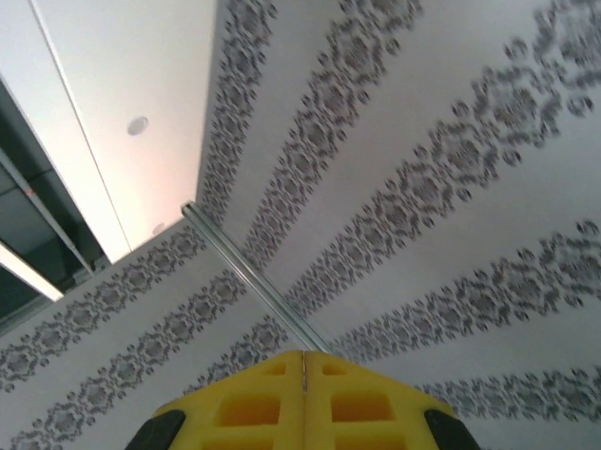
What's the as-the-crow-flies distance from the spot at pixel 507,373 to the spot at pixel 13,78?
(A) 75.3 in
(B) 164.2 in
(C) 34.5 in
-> A
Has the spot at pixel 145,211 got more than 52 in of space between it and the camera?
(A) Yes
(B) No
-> A
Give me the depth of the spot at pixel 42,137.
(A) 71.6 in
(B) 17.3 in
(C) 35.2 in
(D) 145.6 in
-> A
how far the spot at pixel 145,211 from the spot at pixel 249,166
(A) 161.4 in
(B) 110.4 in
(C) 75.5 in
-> B
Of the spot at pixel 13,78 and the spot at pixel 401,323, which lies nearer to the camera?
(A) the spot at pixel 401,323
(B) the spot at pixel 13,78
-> A
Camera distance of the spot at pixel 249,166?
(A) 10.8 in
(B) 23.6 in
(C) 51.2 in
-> B
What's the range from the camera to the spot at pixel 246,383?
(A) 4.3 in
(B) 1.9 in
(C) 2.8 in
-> C
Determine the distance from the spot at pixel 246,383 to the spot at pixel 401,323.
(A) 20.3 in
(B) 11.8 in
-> A
